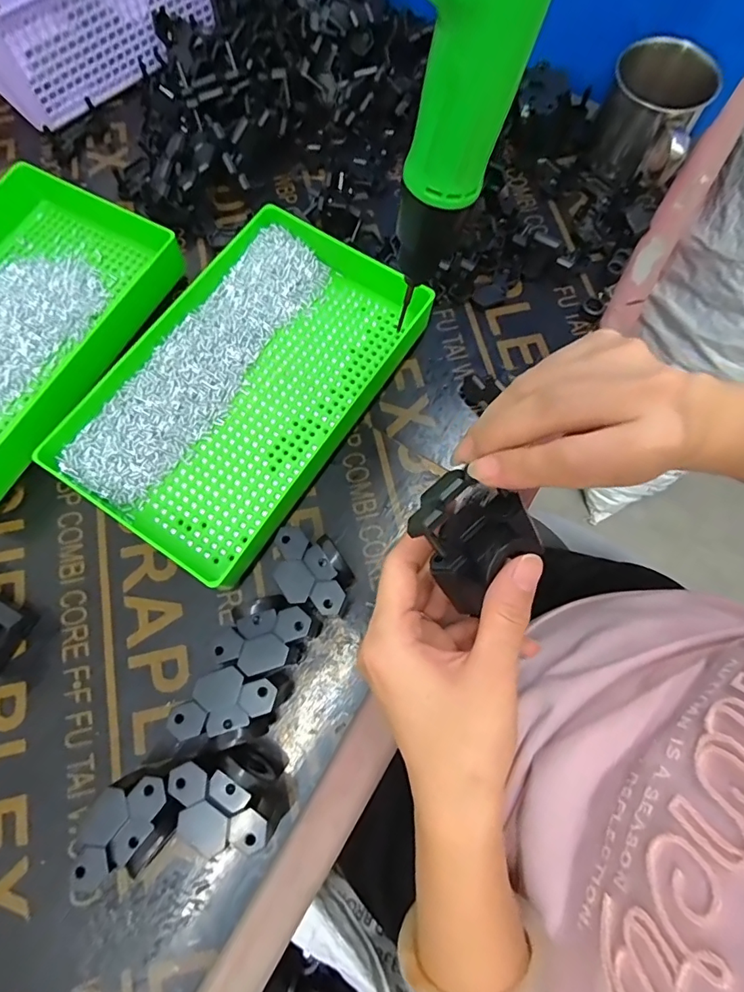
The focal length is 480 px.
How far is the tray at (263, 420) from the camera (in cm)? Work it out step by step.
Endpoints: (339, 241), (128, 529)
Actual span ≈ 24.9 cm
Span in pixels = √((339 − 128)² + (529 − 241)²) = 357 px
Distance = focal length × actual span / span in pixels = 480 × 24.9 / 357 = 33.5 cm
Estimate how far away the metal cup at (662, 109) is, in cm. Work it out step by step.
Endpoints: (687, 39), (612, 182)
Actual span ≈ 12.6 cm
Span in pixels = √((687 − 612)² + (182 − 39)²) = 161 px
Distance = focal length × actual span / span in pixels = 480 × 12.6 / 161 = 37.6 cm
